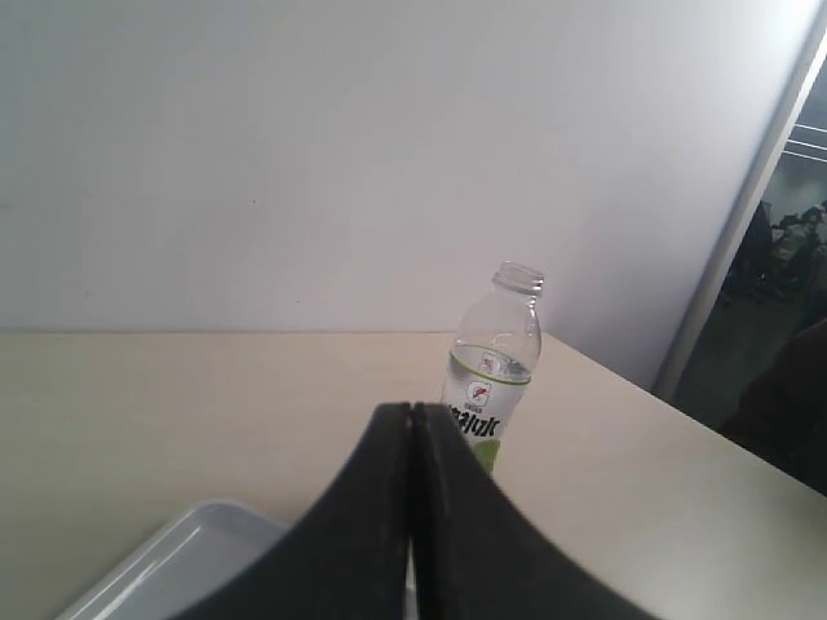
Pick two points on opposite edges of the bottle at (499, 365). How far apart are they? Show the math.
True size ≈ 6.6 cm
Endpoints: (452, 348), (531, 378)
Size in the image = √((531 − 452)² + (378 − 348)²) = 85 px
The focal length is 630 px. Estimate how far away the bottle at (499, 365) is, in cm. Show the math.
Depth = focal length × true size / size in the image = 630 × 6.6 / 85 = 48.9 cm
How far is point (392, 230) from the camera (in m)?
0.831
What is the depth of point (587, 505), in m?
0.610
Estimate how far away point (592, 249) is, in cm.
106.0
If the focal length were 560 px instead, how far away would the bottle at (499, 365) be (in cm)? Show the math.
Depth = focal length × true size / size in the image = 560 × 6.6 / 85 = 43.5 cm
